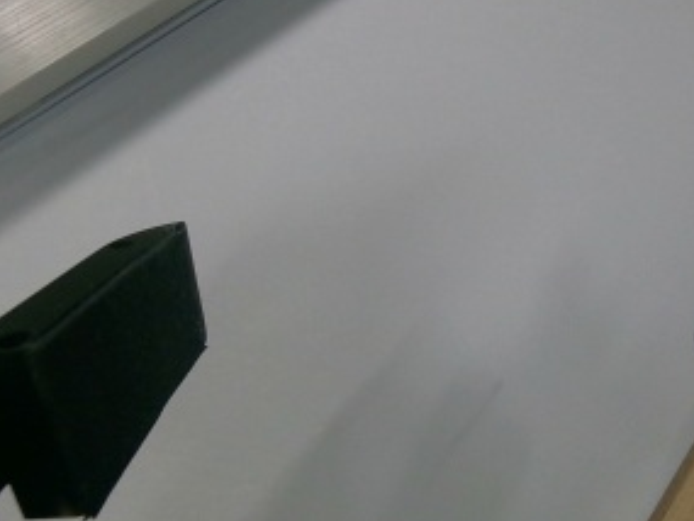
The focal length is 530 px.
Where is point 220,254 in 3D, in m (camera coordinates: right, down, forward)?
(-0.040, -0.002, 0.175)

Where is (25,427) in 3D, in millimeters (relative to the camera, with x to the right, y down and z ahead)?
(-38, 20, 67)

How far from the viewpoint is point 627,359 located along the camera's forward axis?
133mm

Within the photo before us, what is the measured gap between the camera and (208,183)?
0.19 m

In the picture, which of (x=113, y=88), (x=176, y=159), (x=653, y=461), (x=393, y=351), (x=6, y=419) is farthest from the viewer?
(x=113, y=88)

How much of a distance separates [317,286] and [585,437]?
8.5 centimetres

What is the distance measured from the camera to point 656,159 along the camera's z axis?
0.16 metres

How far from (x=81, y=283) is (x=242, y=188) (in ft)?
0.37

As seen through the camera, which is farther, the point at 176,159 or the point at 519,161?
the point at 176,159

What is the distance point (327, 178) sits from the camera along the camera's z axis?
0.602 feet

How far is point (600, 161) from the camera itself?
16.7 cm

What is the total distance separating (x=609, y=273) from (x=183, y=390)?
0.12 metres

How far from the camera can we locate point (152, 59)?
23.4 cm

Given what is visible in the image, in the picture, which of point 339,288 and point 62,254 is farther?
point 62,254

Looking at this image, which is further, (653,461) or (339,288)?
(339,288)

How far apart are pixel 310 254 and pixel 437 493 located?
0.260ft

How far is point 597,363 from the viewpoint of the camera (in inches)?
5.25

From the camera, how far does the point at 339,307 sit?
0.16m

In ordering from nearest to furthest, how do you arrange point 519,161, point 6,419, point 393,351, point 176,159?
point 6,419
point 393,351
point 519,161
point 176,159

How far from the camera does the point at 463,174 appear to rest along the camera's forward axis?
0.573 ft

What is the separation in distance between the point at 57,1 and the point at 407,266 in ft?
0.65

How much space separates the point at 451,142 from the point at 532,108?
3.3 centimetres

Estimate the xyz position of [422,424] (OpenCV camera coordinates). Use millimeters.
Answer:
(20, 42, 134)
